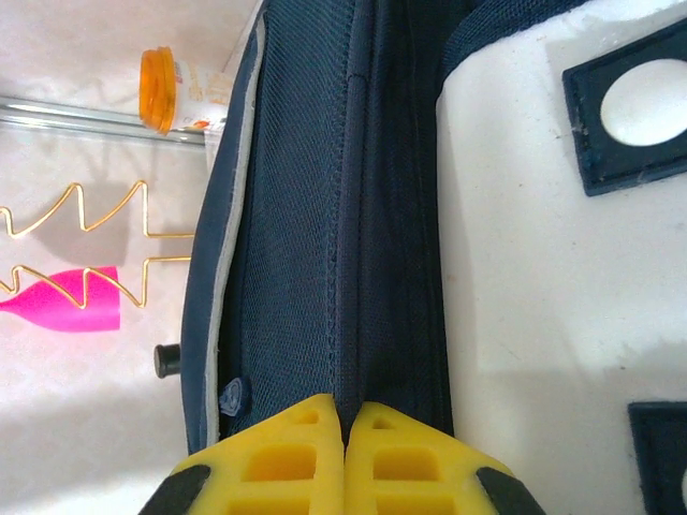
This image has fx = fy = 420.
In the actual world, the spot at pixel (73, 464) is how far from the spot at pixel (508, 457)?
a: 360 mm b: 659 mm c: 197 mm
b
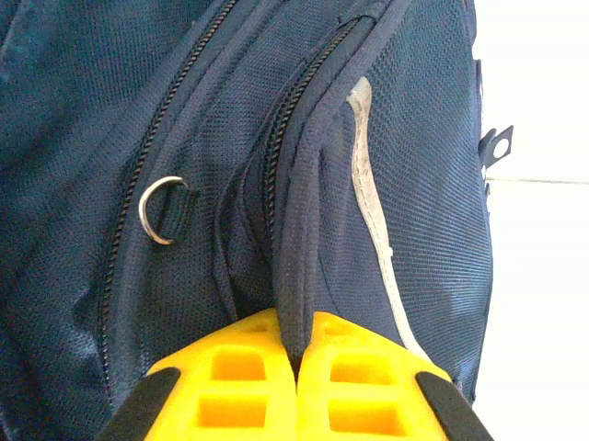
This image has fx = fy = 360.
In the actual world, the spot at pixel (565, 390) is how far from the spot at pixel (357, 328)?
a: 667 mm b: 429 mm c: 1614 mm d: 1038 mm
a
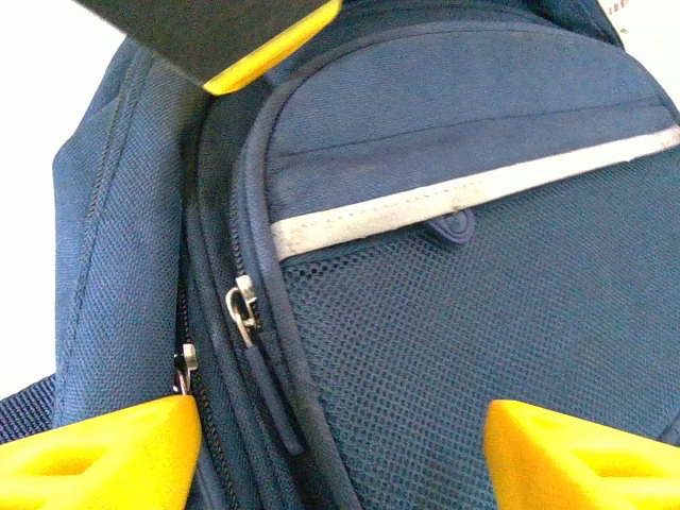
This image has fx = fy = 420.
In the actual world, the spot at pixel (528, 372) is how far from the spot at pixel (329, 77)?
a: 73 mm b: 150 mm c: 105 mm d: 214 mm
c
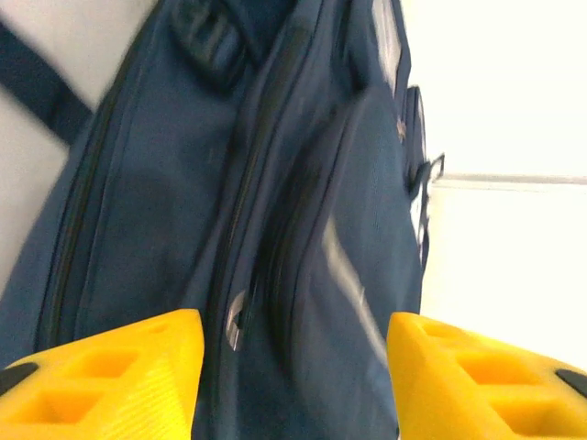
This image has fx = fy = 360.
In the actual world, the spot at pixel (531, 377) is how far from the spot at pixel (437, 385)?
16 mm
